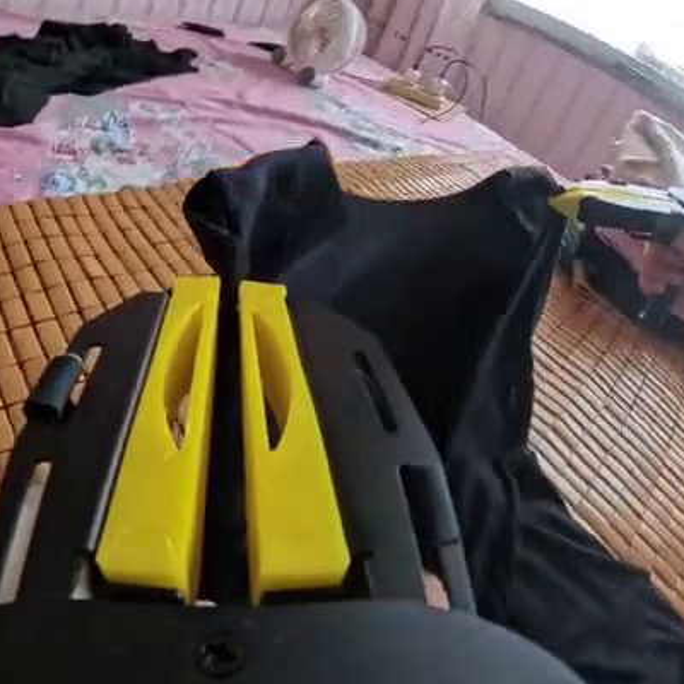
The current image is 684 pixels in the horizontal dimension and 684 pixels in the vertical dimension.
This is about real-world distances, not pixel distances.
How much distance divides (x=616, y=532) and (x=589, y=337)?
341 mm

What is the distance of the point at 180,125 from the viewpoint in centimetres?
74.4

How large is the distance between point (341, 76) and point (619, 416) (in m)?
1.19

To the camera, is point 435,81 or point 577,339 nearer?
point 577,339

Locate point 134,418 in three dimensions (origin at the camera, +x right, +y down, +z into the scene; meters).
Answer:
(-0.036, 0.014, 0.079)

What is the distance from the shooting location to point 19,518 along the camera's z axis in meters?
0.06

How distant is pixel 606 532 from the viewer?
1.532ft

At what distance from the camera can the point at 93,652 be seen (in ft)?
0.15

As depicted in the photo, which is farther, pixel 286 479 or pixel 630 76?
pixel 630 76

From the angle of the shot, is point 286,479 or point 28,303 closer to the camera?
point 286,479

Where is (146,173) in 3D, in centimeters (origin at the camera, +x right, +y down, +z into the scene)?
(-27.4, -23.8, 61.3)

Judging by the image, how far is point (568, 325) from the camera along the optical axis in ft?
2.39

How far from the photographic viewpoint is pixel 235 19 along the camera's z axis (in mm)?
1516

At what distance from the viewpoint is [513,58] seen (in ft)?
5.70

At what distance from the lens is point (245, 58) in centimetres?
113.8

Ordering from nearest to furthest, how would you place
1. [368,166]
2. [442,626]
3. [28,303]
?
[442,626] < [28,303] < [368,166]

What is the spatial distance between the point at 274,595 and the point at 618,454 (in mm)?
621

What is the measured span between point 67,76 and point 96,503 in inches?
36.77

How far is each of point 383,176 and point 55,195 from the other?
0.58 meters

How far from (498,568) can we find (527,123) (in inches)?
74.56

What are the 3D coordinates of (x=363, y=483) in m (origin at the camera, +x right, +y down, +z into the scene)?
(0.004, 0.023, 0.078)

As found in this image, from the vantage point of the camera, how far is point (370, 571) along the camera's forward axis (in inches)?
2.60

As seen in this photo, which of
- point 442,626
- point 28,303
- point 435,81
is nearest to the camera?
point 442,626
